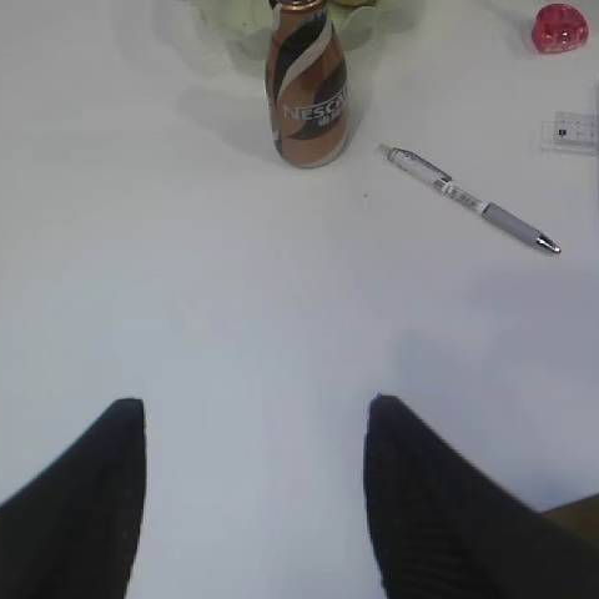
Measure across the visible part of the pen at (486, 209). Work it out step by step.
True size ≈ 14.8 cm
Endpoints: (382, 145), (558, 254)
Size in pixels = √((558 - 382)² + (254 - 145)²) = 207 px
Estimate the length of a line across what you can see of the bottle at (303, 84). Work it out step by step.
True size ≈ 5.4 cm
Endpoints: (266, 84), (346, 84)
Size in pixels = 346 - 266 = 80 px
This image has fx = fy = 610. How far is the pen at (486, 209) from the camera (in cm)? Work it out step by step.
Distance = focal length × true size / size in pixels = 610 × 14.8 / 207 = 43.6 cm
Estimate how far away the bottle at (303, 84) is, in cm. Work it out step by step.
Distance = focal length × true size / size in pixels = 610 × 5.4 / 80 = 41.2 cm
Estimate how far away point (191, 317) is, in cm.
42.6
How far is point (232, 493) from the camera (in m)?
0.365
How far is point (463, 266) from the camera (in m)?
0.413
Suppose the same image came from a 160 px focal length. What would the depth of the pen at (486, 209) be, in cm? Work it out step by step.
Distance = focal length × true size / size in pixels = 160 × 14.8 / 207 = 11.4 cm
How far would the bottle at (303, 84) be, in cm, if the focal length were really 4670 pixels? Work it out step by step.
Distance = focal length × true size / size in pixels = 4670 × 5.4 / 80 = 315.2 cm
